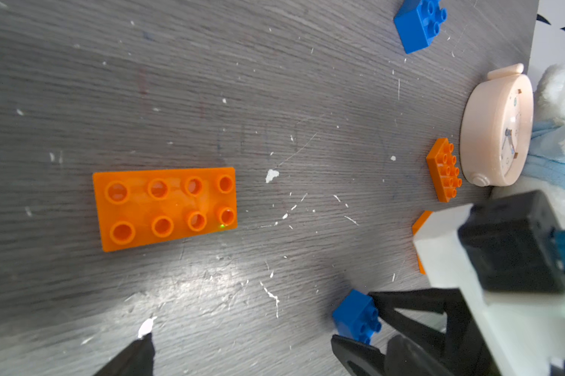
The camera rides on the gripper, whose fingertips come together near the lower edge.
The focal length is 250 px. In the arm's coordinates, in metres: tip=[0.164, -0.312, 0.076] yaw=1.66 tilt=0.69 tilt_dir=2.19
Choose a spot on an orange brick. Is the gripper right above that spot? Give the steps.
Orange brick: at (152, 205)
Going straight down, the gripper lands at: (201, 293)
Offset right in the picture ≈ -0.026 m
Offset up in the picture ≈ 0.050 m
Picture right, in the arm's axes = (cos(yaw), sin(yaw)) = (cos(1.66), sin(1.66)) = (-0.089, 0.996)
Picture up, in the arm's axes = (-sin(yaw), cos(yaw)) = (-0.996, -0.089)
Move = offset right * picture right + offset up * picture up = -0.026 * (-0.089, 0.996) + 0.050 * (-0.996, -0.089) = (-0.047, -0.030) m
New position = tip + move = (0.164, -0.312) + (-0.047, -0.030) = (0.117, -0.342) m
Distance to move = sqrt((-0.047)^2 + (-0.030)^2) = 0.056 m
Lined up (within 0.02 m)? 0.056 >= 0.02, so no
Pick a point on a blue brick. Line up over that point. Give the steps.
Blue brick: at (356, 313)
Going straight down, the gripper lands at: (201, 293)
Offset right in the picture ≈ 0.120 m
Offset up in the picture ≈ -0.041 m
Picture right, in the arm's axes = (cos(yaw), sin(yaw)) = (cos(1.66), sin(1.66)) = (-0.089, 0.996)
Picture up, in the arm's axes = (-sin(yaw), cos(yaw)) = (-0.996, -0.089)
Move = offset right * picture right + offset up * picture up = 0.120 * (-0.089, 0.996) + (-0.041) * (-0.996, -0.089) = (0.030, 0.123) m
New position = tip + move = (0.164, -0.312) + (0.030, 0.123) = (0.194, -0.189) m
Distance to move = sqrt(0.030^2 + 0.123^2) = 0.127 m
Lined up to begin with (within 0.02 m)? 0.127 >= 0.02, so no
